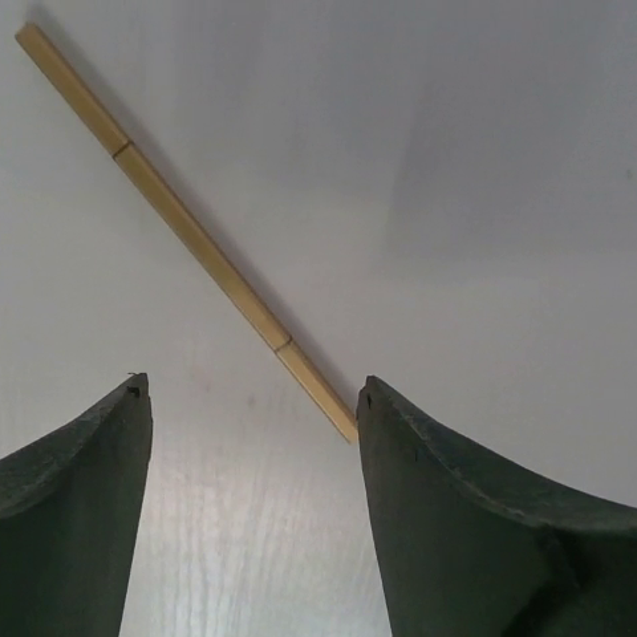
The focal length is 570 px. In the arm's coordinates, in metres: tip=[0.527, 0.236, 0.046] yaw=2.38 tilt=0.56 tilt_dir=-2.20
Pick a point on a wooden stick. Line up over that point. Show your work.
Wooden stick: pixel (67, 80)
Going straight down, the gripper lands at: (263, 340)
Offset right in the image ≈ -0.056 m
Offset up in the image ≈ 0.075 m
Image right, in the arm's axes = (cos(yaw), sin(yaw)) = (cos(2.38), sin(2.38)) = (-0.724, 0.690)
Image up, in the arm's axes = (-sin(yaw), cos(yaw)) = (-0.690, -0.724)
Move = offset right × image right + offset up × image up = -0.056 × (-0.724, 0.690) + 0.075 × (-0.690, -0.724) = (-0.011, -0.093) m
Goal = tip + move = (0.527, 0.236) + (-0.011, -0.093) = (0.516, 0.143) m
Distance to move = √((-0.011)² + (-0.093)²) = 0.094 m
Already lined up (within 0.02 m)? 0.094 ≥ 0.02, so no
